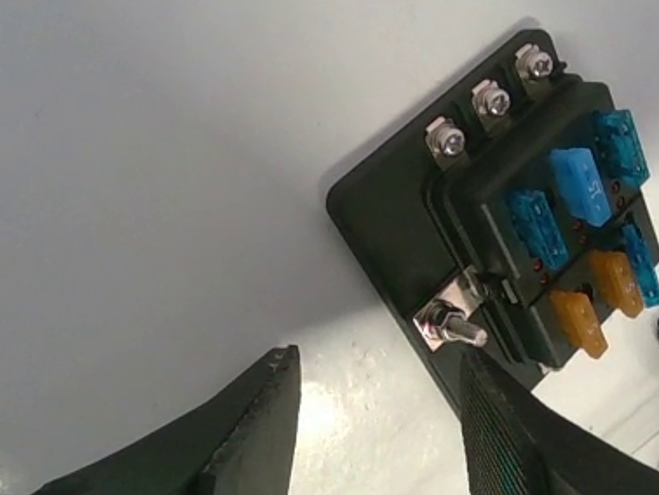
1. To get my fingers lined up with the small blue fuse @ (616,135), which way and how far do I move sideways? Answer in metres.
right 0.060 m
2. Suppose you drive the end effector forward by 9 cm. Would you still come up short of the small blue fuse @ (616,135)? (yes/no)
no
